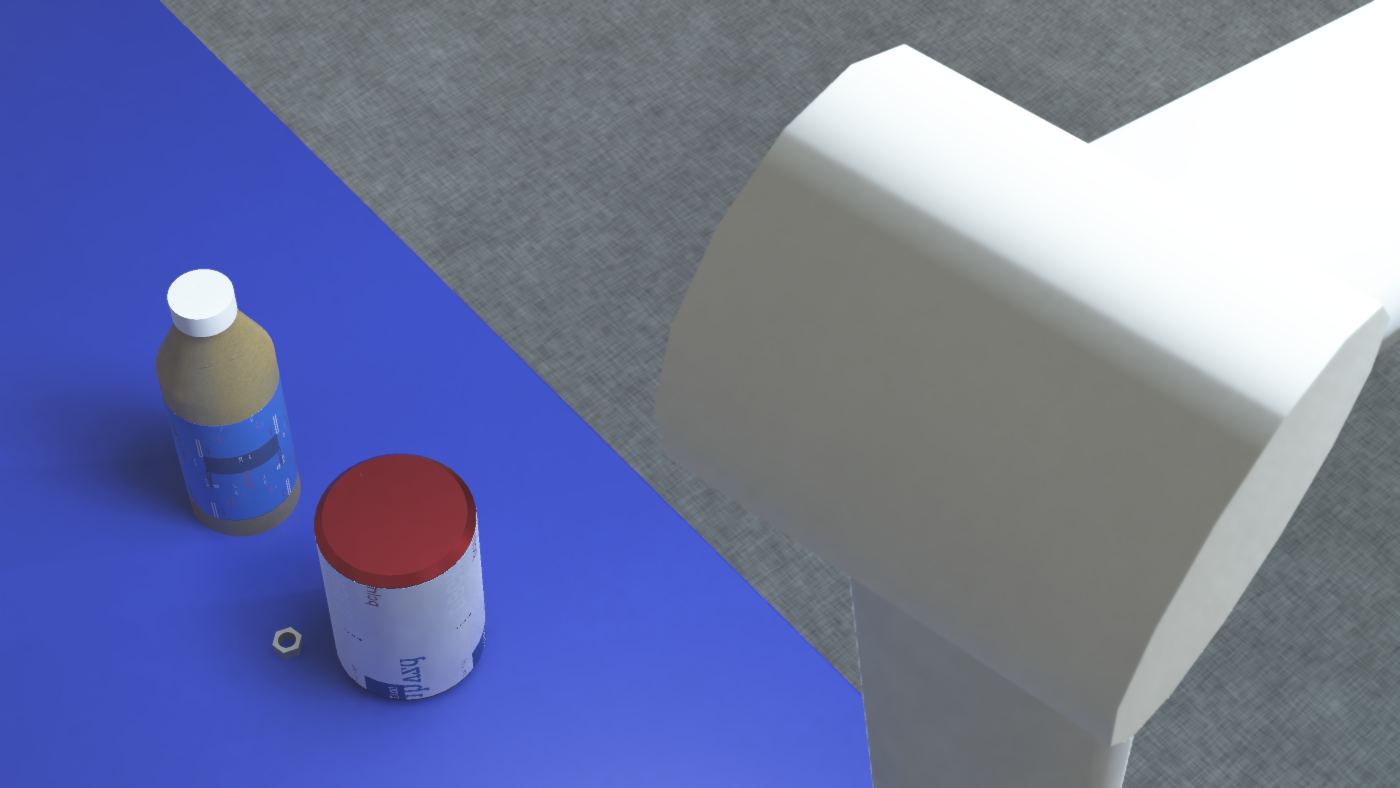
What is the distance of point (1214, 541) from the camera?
0.368 m

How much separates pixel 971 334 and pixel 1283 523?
0.101 m

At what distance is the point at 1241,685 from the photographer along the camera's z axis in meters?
2.119

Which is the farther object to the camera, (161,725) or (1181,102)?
(161,725)

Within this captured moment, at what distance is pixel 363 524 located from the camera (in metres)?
0.994

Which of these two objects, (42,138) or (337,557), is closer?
(337,557)

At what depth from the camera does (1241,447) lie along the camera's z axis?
1.182 feet

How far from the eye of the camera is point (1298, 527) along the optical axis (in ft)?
7.328

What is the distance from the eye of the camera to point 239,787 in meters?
1.034

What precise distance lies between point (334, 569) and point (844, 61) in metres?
1.736

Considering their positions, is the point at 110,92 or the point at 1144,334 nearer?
the point at 1144,334

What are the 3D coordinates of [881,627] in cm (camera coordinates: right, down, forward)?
(3.9, 5.1, 47.4)

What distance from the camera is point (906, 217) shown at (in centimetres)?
38.5

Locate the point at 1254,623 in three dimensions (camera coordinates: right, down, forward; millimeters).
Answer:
(547, 227, 2162)

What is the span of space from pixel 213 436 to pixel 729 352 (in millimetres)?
696

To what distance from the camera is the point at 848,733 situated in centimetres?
106.2

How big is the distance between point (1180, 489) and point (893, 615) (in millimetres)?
107
